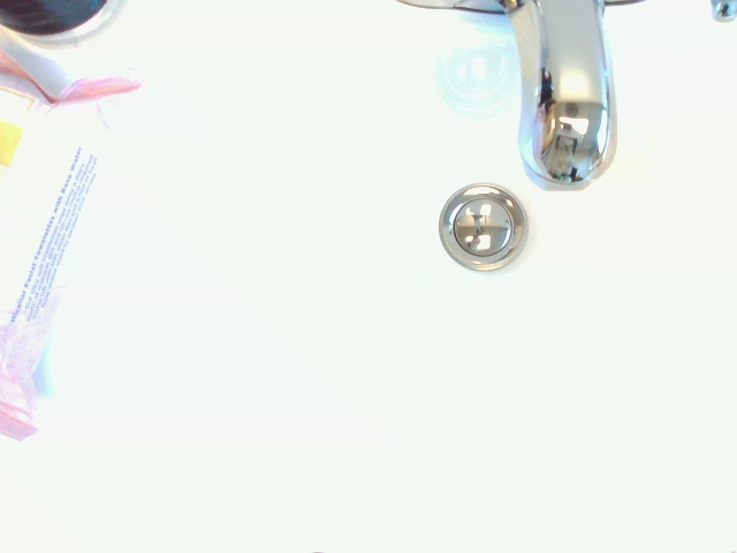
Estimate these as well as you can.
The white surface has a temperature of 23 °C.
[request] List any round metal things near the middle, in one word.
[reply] Drain
[request] the point at column 454, row 486 further than 1000mm from cam
Reply YES or NO.
[reply] NO.
[request] If I'm looking through this camera, how far away is the round drain at pixel column 484, row 227?
[reply] 483mm.
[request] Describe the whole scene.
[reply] This is a very bright view looking down at a white sink area, with a shiny metal faucet at the top and a round metal drain near it. On the left is a pinkish-white packet with blue print, and part of a dark round object shows in the top left corner.
[request] Can you tell how far the point at column 290, row 297 is from the camera?
[reply] 495mm.
[request] Less than 230mm between the lens and the point at column 153, row 241? Reply YES or NO.
[reply] NO.
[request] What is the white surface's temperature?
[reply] The white surface's temperature is 23 °C.
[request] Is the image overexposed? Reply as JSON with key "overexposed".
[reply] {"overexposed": true}
